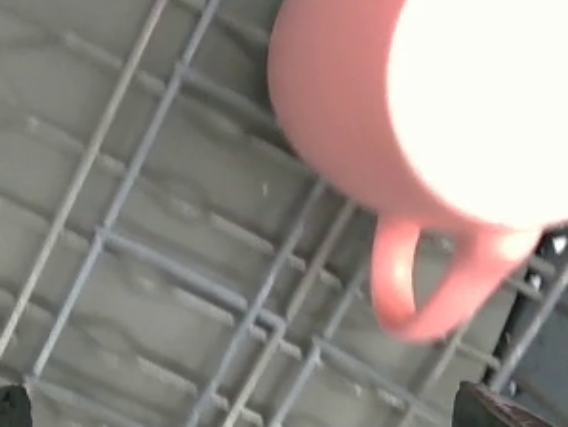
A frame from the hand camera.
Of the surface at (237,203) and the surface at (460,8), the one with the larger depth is the surface at (237,203).
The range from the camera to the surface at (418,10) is 13.8 centimeters.
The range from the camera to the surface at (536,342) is 27.1 centimeters.
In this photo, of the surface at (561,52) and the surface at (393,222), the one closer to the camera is the surface at (561,52).
